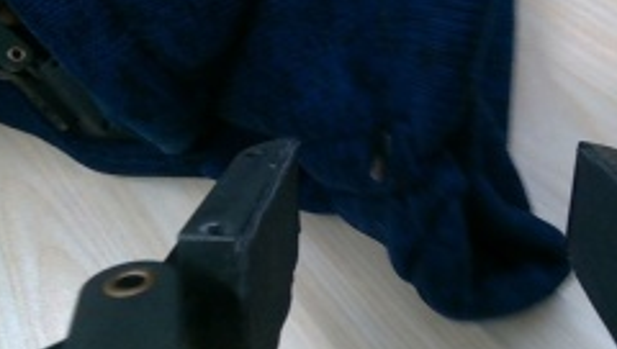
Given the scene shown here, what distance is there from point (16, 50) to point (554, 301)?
188mm

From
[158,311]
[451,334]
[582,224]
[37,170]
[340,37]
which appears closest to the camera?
[158,311]

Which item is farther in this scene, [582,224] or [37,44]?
[37,44]

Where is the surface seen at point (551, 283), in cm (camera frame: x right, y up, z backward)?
(7.2, -3.2, -15.9)

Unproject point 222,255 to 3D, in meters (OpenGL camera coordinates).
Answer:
(-0.010, -0.010, -0.071)

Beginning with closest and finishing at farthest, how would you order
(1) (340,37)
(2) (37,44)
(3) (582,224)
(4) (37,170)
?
(3) (582,224) < (1) (340,37) < (2) (37,44) < (4) (37,170)

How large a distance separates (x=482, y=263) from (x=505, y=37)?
4.02 inches

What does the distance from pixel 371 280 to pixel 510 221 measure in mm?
56

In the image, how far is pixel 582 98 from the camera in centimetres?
20.2

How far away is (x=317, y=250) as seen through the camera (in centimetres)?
19.6

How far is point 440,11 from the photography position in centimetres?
11.7

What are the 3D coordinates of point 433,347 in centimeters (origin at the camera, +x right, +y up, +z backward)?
(3.9, -5.3, -17.1)

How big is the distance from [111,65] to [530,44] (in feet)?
0.521

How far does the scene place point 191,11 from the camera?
156 millimetres

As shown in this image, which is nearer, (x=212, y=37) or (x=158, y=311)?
(x=158, y=311)

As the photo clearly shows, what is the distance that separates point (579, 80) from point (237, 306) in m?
0.184

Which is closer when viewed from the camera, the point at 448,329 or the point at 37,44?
the point at 448,329

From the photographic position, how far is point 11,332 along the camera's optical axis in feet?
0.682

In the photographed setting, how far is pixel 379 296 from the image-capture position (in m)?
0.183

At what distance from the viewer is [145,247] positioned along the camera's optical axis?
0.213 meters

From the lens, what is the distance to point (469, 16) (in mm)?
116

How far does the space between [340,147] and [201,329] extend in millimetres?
83

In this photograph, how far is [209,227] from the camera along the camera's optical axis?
0.246ft
